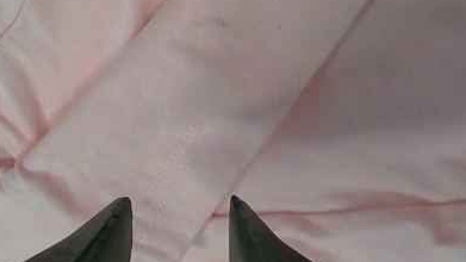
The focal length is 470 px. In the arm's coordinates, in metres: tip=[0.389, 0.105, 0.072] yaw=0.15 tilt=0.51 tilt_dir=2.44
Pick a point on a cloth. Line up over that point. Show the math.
Cloth: at (41, 45)
Spot straight below the gripper: (229, 136)
Gap right in the image: about -0.086 m
Gap up in the image: about 0.030 m
Image right, in the arm's axes = (cos(yaw), sin(yaw)) = (cos(0.15), sin(0.15)) = (0.989, 0.149)
Image up, in the arm's axes = (-sin(yaw), cos(yaw)) = (-0.149, 0.989)
Move = gap right * image right + gap up * image up = -0.086 * (0.989, 0.149) + 0.030 * (-0.149, 0.989) = (-0.090, 0.017) m
New position = tip + move = (0.389, 0.105) + (-0.090, 0.017) = (0.299, 0.122) m
Length of the move = sqrt((-0.090)^2 + 0.017^2) = 0.092 m
Already lined up (within 0.02 m)? 0.092 >= 0.02, so no
